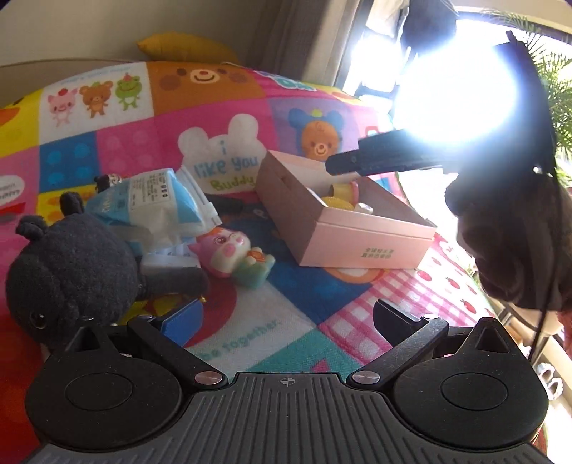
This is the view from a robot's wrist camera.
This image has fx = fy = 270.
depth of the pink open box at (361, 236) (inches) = 10.8
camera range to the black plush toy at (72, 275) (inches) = 3.7
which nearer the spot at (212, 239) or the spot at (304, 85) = spot at (212, 239)
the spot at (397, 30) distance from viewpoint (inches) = 53.8
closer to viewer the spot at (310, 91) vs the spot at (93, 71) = spot at (93, 71)
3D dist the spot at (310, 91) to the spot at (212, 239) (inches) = 16.4
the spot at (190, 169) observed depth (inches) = 14.7
